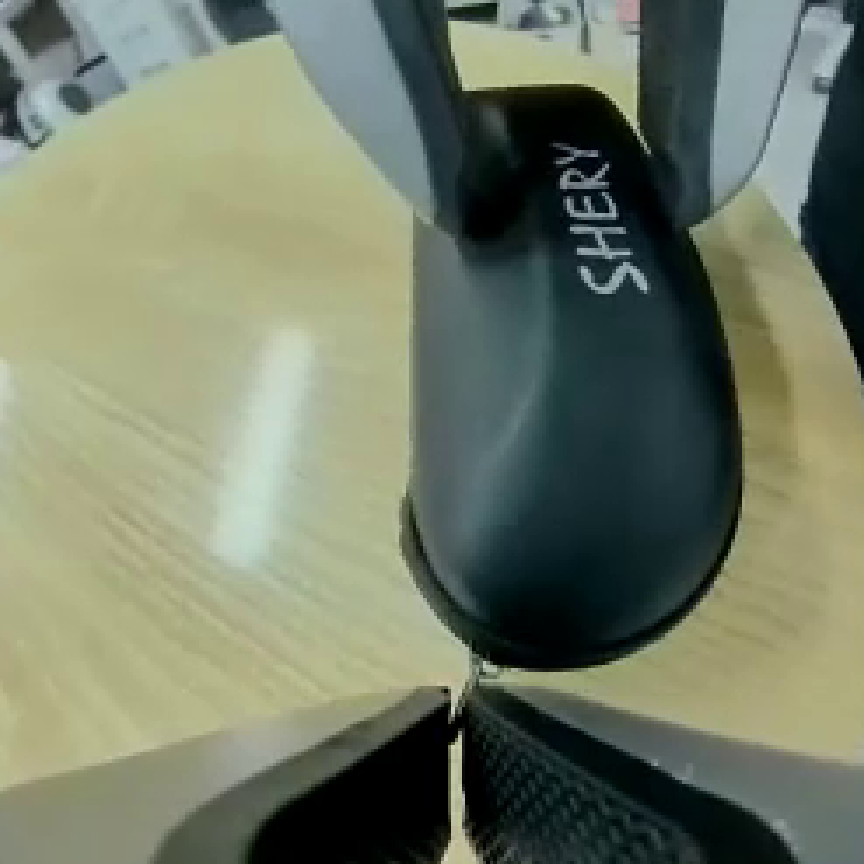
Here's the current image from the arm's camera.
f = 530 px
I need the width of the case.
roughly 66 millimeters

